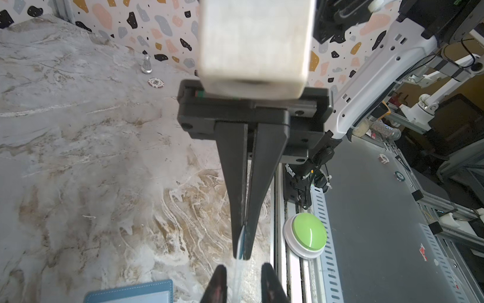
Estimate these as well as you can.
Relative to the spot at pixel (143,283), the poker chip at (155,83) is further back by 285 millimetres.
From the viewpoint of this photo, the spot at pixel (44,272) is 246 millimetres away.
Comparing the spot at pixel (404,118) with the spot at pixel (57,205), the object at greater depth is the spot at pixel (404,118).
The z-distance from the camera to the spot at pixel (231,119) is 125 millimetres.
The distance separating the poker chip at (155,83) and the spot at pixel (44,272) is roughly 442 millimetres.
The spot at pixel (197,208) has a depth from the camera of 371 millimetres.
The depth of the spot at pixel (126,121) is 442 millimetres.
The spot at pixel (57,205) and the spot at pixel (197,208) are 210 millimetres apart.
